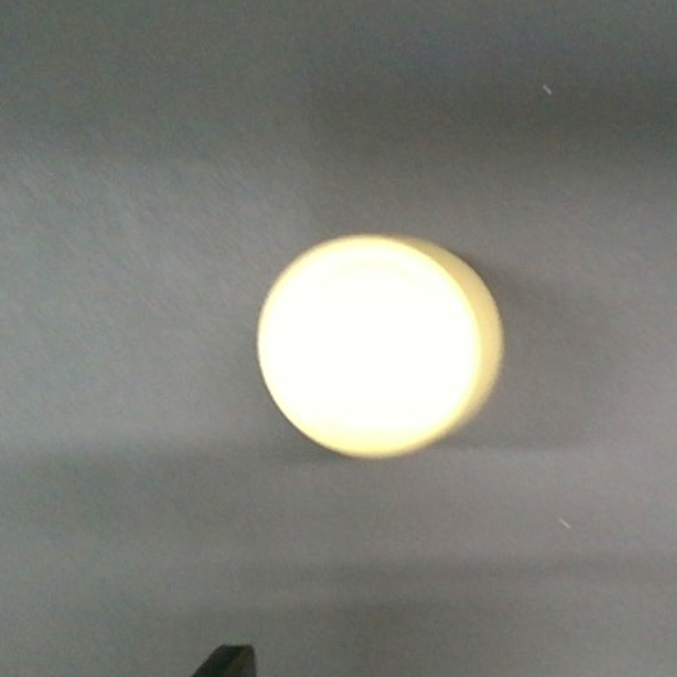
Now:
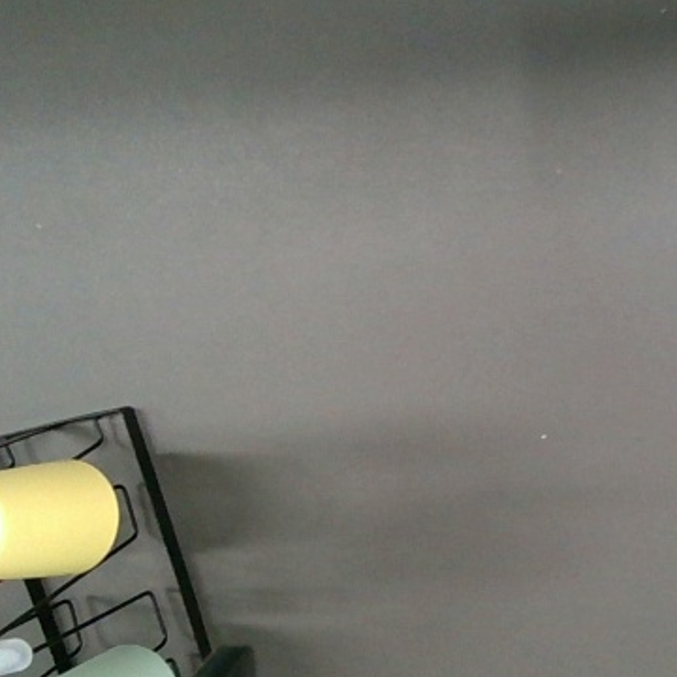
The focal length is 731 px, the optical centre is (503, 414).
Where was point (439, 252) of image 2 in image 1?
[157, 450]
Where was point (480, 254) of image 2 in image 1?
[231, 456]
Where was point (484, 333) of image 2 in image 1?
[235, 588]
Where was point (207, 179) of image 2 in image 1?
out of view
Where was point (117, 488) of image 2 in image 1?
out of view
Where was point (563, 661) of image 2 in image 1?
out of view
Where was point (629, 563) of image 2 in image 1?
out of view
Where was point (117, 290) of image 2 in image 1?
out of view
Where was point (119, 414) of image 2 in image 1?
out of view
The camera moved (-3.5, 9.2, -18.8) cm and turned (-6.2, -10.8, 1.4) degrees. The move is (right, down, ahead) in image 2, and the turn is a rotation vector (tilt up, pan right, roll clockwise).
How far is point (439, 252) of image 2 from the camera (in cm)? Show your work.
In image 1: (157, 450)
Lens distortion: small
With the camera's turn undone = (157, 450) rotated by (6.2, 10.8, -1.4) degrees = (314, 377)
Disparity in x = 314 − 439 = -125 px
Pixels from centre = 314 − 503 = -189 px
Depth = (focal length × move right − pixels from centre × move ahead) / disparity = (731 × (-3.5) − (-189) × (-18.8)) / (-125) = (-2558.5 − 3553.2) / (-125) = -6111.7 / (-125) = 48.9 cm
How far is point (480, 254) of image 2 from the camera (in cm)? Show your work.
In image 1: (231, 456)
Lens distortion: small
With the camera's turn undone = (231, 456) rotated by (6.2, 10.8, -1.4) degrees = (380, 381)
Disparity in y = 381 − 254 = 127 px
Pixels from centre = 381 − 414 = -33 px
Depth = (focal length × move down − pixels from centre × move ahead) / disparity = (731 × 9.2 − (-33) × (-18.8)) / 127 = (6725.2 − 620.4) / 127 = 6104.8 / 127 = 48.1 cm
